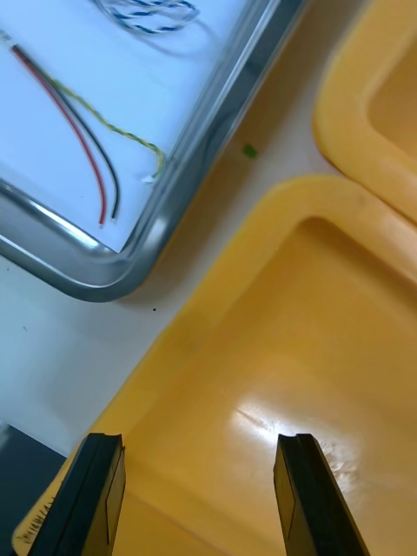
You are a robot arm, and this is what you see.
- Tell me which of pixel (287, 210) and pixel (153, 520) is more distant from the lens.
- pixel (153, 520)
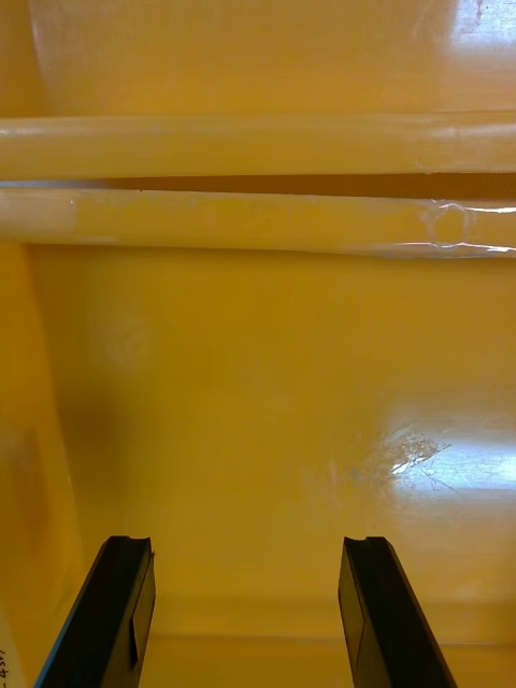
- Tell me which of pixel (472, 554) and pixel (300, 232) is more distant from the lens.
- pixel (472, 554)
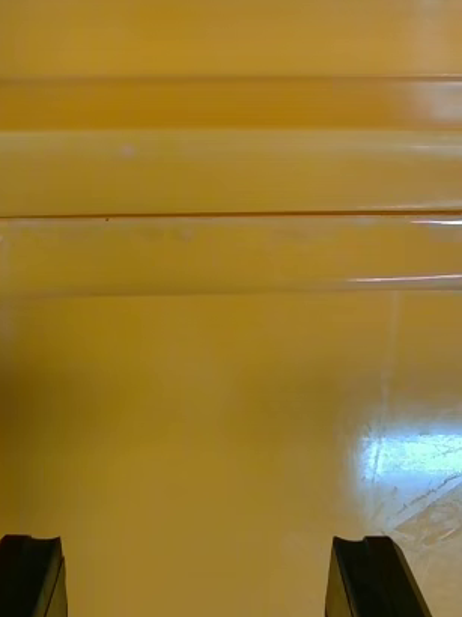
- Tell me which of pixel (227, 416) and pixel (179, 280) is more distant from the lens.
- pixel (227, 416)
